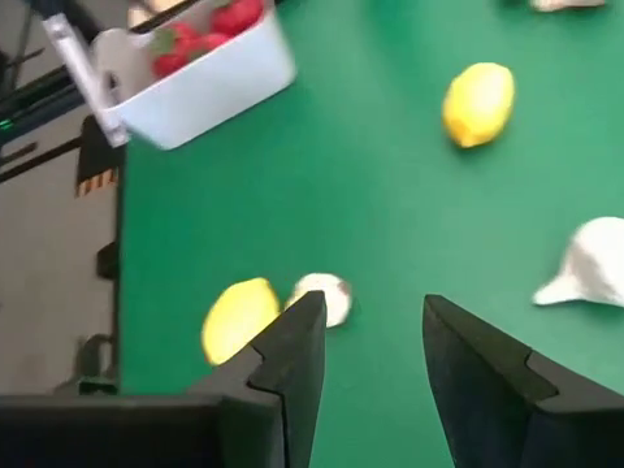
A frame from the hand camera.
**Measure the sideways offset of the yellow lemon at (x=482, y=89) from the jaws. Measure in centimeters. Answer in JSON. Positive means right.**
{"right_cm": 9.8}

